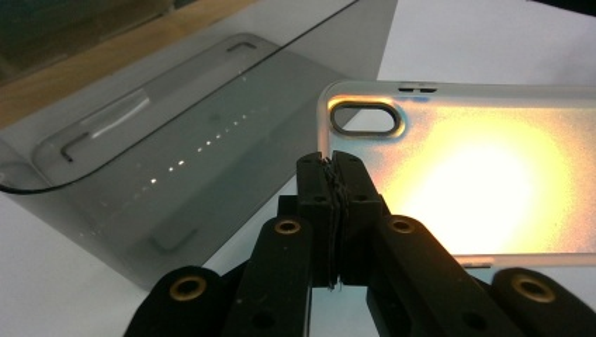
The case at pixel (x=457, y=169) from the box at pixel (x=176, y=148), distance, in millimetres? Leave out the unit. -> 97
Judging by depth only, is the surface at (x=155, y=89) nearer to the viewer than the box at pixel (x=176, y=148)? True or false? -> False
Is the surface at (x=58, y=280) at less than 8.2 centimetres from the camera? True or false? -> False
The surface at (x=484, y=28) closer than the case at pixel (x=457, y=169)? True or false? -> False
